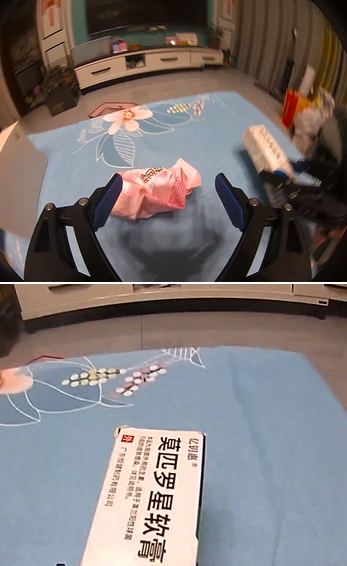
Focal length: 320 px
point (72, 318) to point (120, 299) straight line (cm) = 30
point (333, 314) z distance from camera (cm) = 174
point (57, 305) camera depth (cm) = 150
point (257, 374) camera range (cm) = 30
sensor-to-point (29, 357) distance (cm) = 136
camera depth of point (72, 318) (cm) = 162
